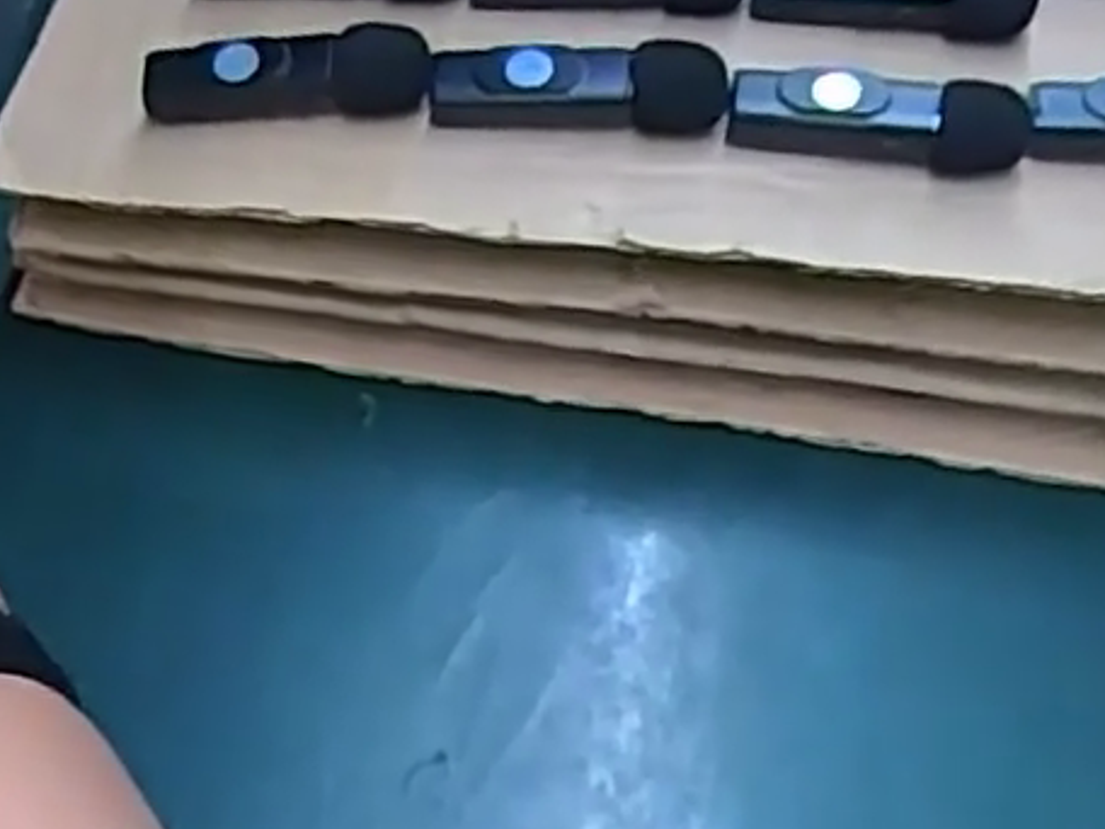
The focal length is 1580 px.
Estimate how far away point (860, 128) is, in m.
0.337
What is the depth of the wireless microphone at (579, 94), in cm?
35.0
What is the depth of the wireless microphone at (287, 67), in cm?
35.6
